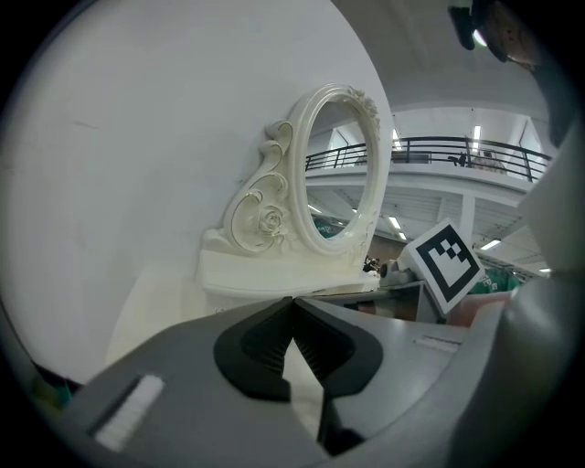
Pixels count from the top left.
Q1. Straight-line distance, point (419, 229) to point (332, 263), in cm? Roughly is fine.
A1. 597 cm

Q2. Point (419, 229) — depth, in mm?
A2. 4175 mm

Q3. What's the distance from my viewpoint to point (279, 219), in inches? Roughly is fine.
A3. 12 in

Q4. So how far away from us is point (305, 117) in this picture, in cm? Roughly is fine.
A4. 29 cm

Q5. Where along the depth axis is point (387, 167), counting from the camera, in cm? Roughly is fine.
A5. 75 cm

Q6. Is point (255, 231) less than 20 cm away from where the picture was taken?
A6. No

